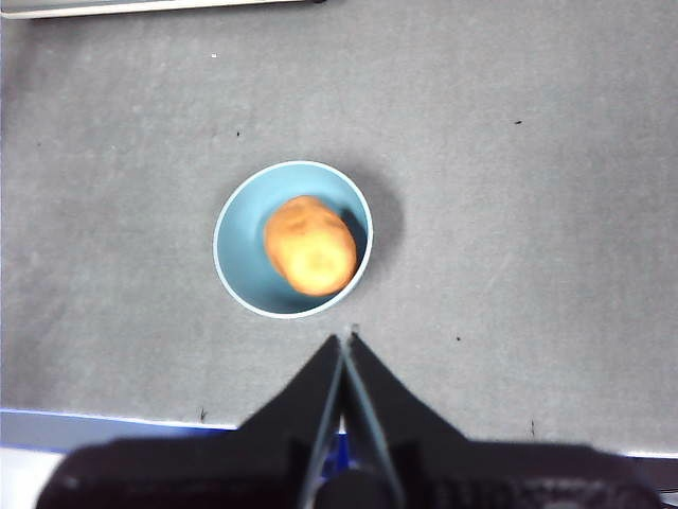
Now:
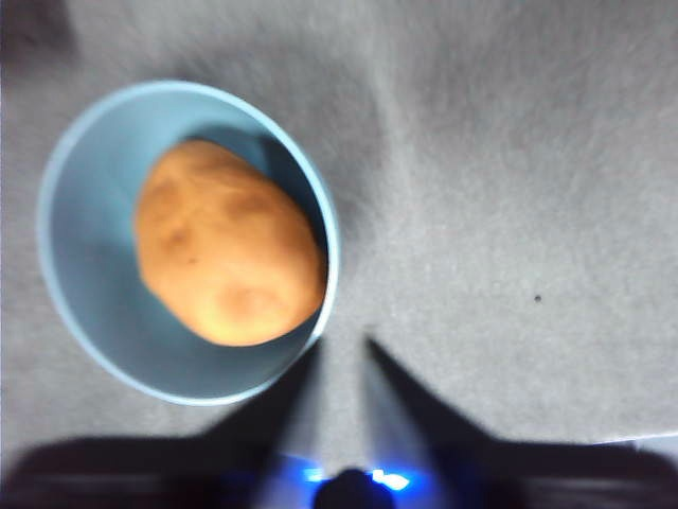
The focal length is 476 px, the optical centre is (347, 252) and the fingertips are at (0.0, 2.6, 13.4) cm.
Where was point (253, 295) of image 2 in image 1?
[323, 258]
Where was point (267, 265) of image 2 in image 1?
[335, 248]
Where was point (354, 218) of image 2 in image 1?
[372, 268]
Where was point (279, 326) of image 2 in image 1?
[327, 281]
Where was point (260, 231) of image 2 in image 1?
[337, 234]
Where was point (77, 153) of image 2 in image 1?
[255, 182]
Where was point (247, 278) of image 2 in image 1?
[324, 249]
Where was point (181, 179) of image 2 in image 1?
[305, 205]
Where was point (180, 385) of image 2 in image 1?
[260, 306]
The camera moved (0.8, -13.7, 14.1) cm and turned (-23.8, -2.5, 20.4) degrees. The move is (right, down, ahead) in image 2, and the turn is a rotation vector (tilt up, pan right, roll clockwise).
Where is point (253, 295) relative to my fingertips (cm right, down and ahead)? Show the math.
Match in image 1: (323, 258)
Lens distortion: small
Corrected for the turn = (323, 258) rotated by (23.8, 2.5, -20.4) degrees = (309, 59)
Disparity in y = 59 - 295 = -236 px
Pixels from centre = 59 - 252 = -193 px
Depth = (focal length * move down - pixels from centre * move ahead) / disparity = (476 * (-13.7) - (-193) * 14.1) / (-236) = (-6521.2 - (-2721.3)) / (-236) = -3799.9 / (-236) = 16.1 cm
Right of the camera = (x - centre x) * depth / focal length = (253 - 347) * 16.1 / 476 = -3.2 cm
Down from the camera = (y - centre y) * depth / focal length = (295 - 252) * 16.1 / 476 = 1.5 cm
From the fingertips = (right, down, depth) - fingertips = (-3.2, 1.5, 16.1) - (0.0, 2.6, 13.4) = (-3.2, -1.1, 2.7) cm
Would the fingertips close on that exact spot? no
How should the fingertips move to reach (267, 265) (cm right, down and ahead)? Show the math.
Match in image 1: (335, 248)
Lens distortion: small
Corrected for the turn = (335, 248) rotated by (23.8, 2.5, -20.4) degrees = (317, 43)
Disparity in y = 43 - 265 = -222 px
Pixels from centre = 43 - 252 = -209 px
Depth = (focal length * move down - pixels from centre * move ahead) / disparity = (476 * (-13.7) - (-209) * 14.1) / (-222) = (-6521.2 - (-2946.9)) / (-222) = -3574.3 / (-222) = 16.1 cm
Right of the camera = (x - centre x) * depth / focal length = (267 - 347) * 16.1 / 476 = -2.7 cm
Down from the camera = (y - centre y) * depth / focal length = (265 - 252) * 16.1 / 476 = 0.4 cm
From the fingertips = (right, down, depth) - fingertips = (-2.7, 0.4, 16.1) - (0.0, 2.6, 13.4) = (-2.7, -2.2, 2.7) cm
Would the fingertips close on that exact spot? no
